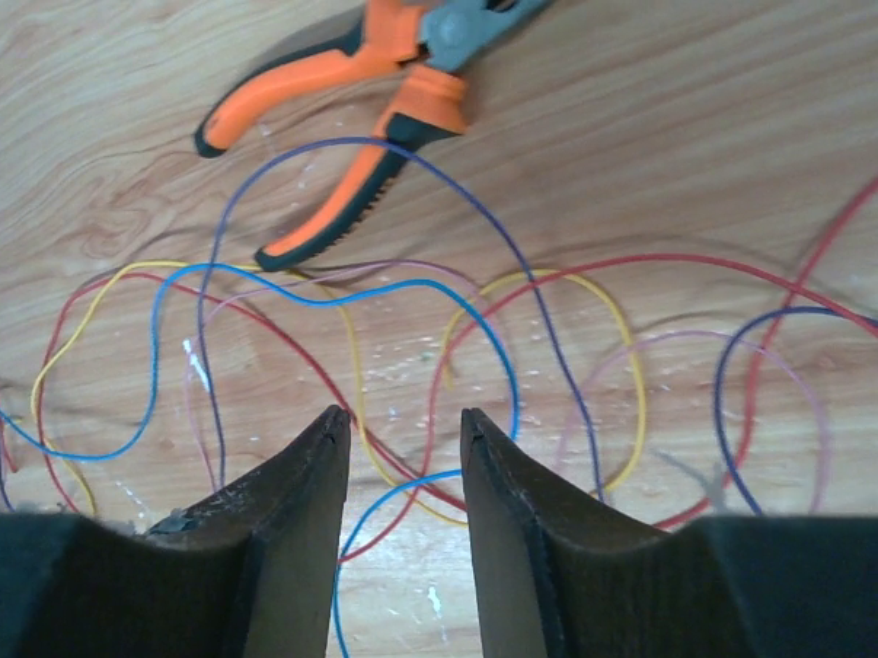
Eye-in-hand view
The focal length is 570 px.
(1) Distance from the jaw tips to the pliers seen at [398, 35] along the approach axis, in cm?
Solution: 9.4 centimeters
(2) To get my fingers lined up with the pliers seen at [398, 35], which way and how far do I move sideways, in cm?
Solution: right: 0.4 centimeters
